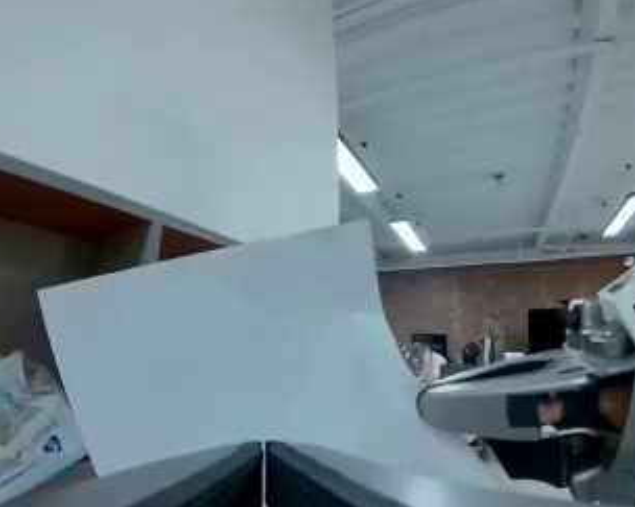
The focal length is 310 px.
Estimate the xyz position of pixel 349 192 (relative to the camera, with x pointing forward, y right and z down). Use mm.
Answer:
(3522, 363, -672)

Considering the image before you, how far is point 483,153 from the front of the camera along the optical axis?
9.029 feet

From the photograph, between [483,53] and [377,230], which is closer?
[483,53]

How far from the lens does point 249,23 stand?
2.097 feet

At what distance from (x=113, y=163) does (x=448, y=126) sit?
2.644 metres

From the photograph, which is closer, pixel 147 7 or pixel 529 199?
pixel 147 7

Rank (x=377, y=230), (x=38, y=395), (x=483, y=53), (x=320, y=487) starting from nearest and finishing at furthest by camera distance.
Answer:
(x=320, y=487)
(x=38, y=395)
(x=483, y=53)
(x=377, y=230)

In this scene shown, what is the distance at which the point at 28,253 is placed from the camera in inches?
9.44

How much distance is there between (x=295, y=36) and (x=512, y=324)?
4.777 meters

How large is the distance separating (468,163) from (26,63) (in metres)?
3.292

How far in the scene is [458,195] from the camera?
3.536 metres

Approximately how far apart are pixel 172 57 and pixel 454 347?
4.955 m

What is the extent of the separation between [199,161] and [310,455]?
473 mm

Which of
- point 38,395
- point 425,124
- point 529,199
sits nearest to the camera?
point 38,395

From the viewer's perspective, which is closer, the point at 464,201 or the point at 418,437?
the point at 418,437

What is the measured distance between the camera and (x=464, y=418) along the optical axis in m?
0.165

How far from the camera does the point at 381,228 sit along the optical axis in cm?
425.2

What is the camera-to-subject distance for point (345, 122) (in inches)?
97.09

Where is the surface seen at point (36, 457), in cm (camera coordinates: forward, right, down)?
(12.5, -17.5, 12.8)

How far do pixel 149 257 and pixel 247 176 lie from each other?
1.173 feet

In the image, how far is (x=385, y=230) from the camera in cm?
427.1

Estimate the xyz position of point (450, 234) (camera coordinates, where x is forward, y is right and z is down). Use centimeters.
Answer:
(460.3, 195.4, -29.6)

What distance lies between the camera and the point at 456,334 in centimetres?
453.8
